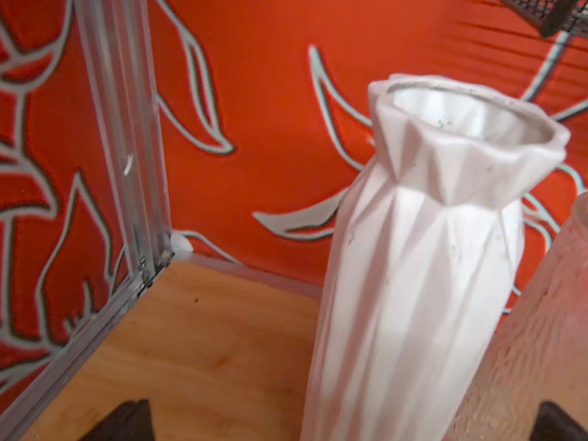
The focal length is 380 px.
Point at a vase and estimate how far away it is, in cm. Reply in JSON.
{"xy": [429, 230], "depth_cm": 13.1}
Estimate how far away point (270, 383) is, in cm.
29.9
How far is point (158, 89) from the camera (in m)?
0.338
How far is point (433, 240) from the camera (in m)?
0.132
